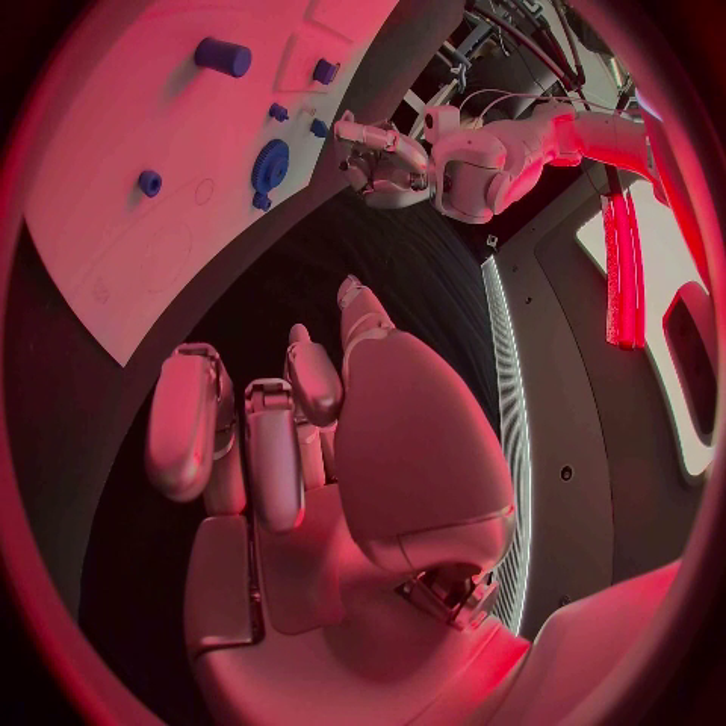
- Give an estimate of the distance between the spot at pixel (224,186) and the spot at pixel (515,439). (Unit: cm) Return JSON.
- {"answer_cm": 164}
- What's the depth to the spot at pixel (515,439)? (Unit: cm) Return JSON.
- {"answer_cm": 110}
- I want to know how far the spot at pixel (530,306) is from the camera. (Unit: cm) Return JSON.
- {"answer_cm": 156}
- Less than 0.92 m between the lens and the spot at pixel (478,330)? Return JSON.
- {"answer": false}
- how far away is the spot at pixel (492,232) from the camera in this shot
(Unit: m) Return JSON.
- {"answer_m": 2.45}
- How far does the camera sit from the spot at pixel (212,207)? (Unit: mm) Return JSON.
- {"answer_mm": 161}
